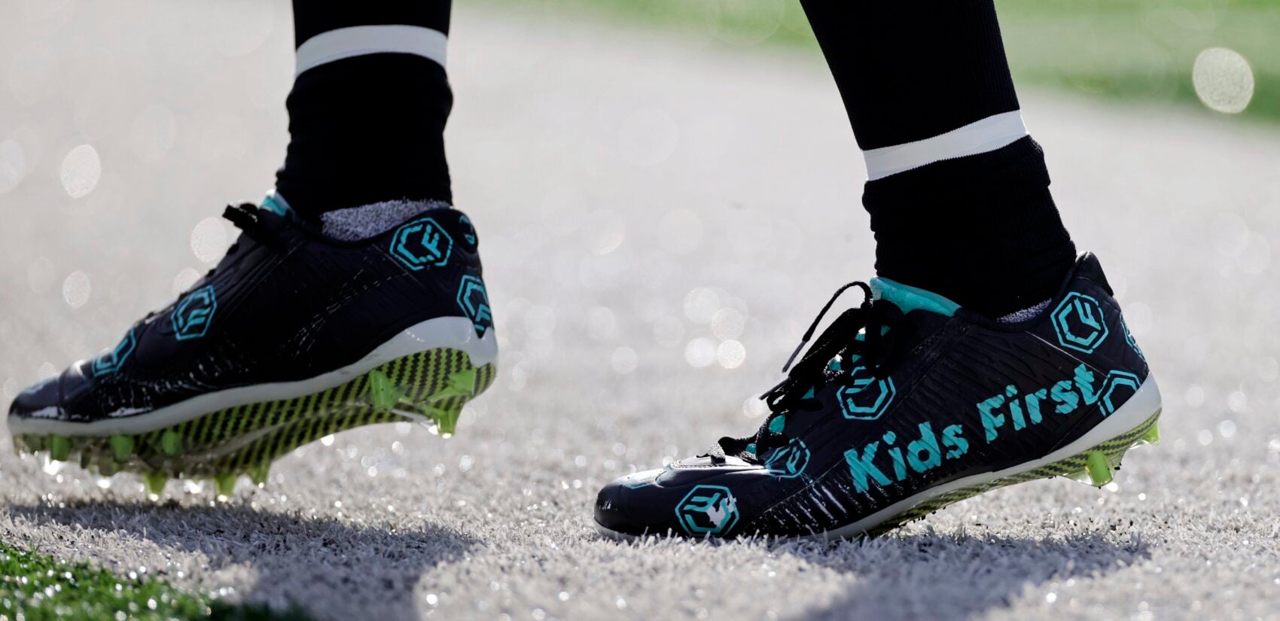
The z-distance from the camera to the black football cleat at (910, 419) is 94.0 cm.
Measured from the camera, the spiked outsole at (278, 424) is 106.4 cm away.
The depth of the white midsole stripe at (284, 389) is 104.1 cm.
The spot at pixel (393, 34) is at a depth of 107.6 cm.
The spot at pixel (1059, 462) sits 94.4 cm from the camera.
